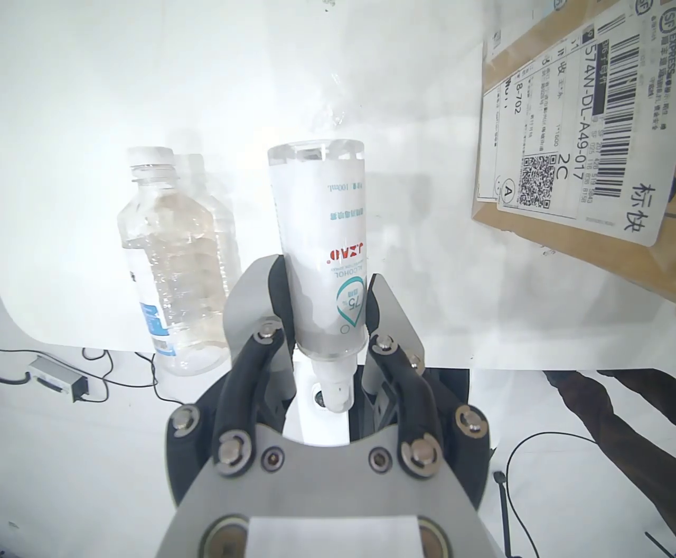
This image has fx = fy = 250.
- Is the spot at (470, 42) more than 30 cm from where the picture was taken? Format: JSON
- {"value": false}
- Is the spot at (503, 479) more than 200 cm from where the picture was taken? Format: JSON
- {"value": false}
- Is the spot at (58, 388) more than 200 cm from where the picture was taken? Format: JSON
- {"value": false}
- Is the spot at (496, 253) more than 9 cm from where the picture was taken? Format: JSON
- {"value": true}
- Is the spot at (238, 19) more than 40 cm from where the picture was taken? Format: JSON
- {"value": false}
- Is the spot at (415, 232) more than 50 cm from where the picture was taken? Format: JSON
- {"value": false}
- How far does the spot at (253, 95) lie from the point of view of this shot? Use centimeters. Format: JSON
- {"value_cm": 18.5}
